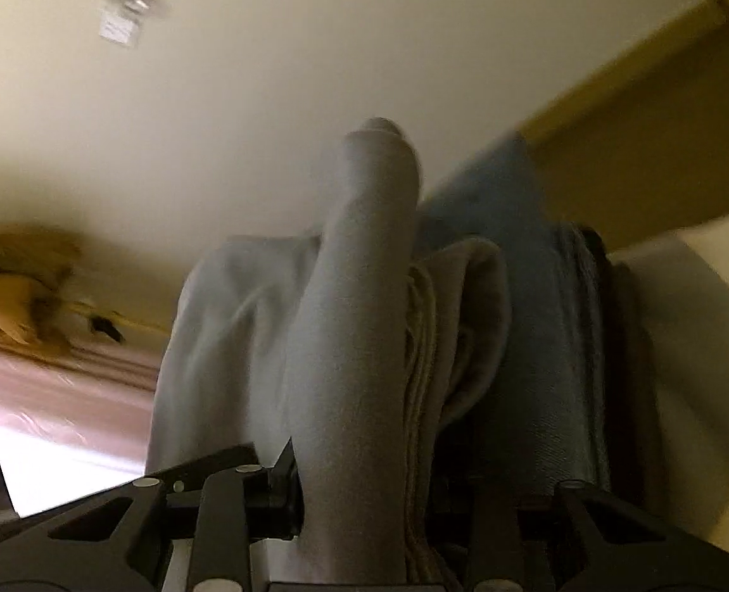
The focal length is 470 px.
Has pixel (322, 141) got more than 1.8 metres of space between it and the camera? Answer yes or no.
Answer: No.
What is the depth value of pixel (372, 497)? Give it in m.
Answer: 0.1
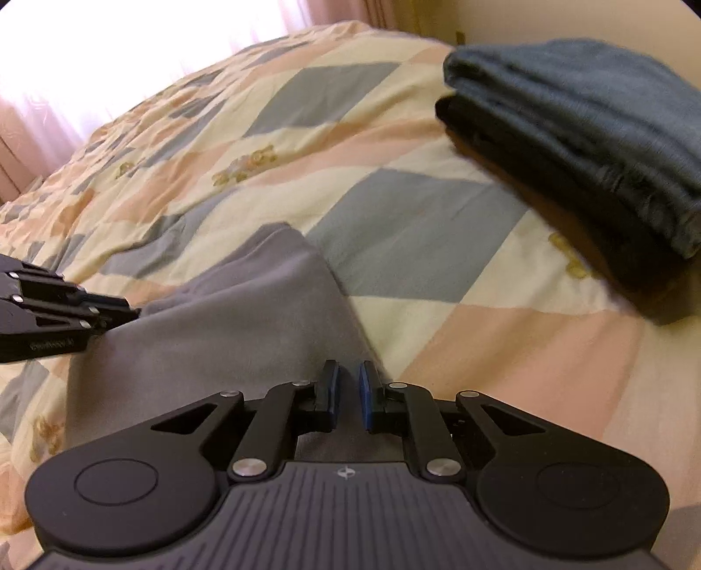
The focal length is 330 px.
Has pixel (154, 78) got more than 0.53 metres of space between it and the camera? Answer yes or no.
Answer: Yes.
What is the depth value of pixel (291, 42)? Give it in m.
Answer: 0.8
